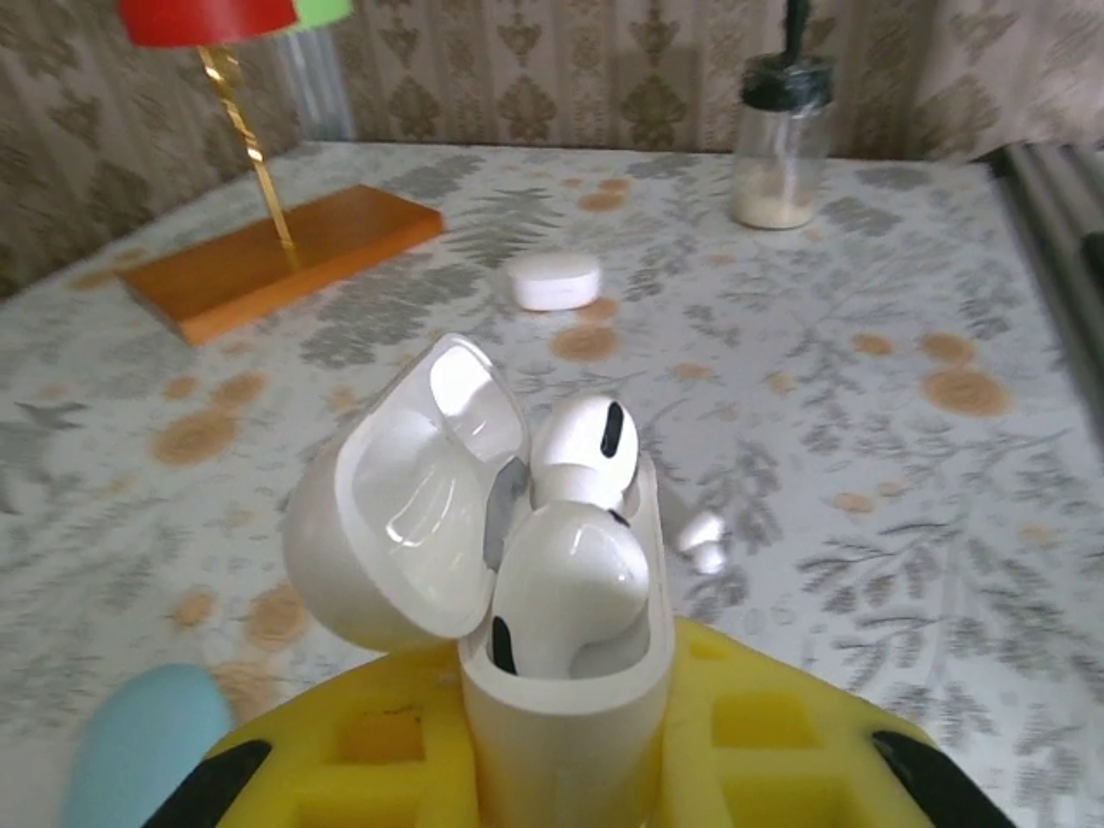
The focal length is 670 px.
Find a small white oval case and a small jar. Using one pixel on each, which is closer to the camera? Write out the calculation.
Small white oval case: pixel (558, 280), depth ~ 41.6 cm
Small jar: pixel (784, 142), depth ~ 46.2 cm
Depths: 41.6 < 46.2
Answer: small white oval case
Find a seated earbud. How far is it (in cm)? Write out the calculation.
Location: (573, 577)
Opposite edges: (499, 577), (642, 610)
Span in the image = sqrt((642 - 499)**2 + (610 - 577)**2) = 147 px
Real span ~ 1.4 cm
Depth = focal length * real span / span in the image = 670 * 1.4 / 147 = 6.4 cm
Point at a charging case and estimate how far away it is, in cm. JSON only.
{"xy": [404, 509], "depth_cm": 6.4}
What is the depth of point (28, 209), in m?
0.527
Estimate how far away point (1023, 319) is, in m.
0.383
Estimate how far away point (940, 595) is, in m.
0.247
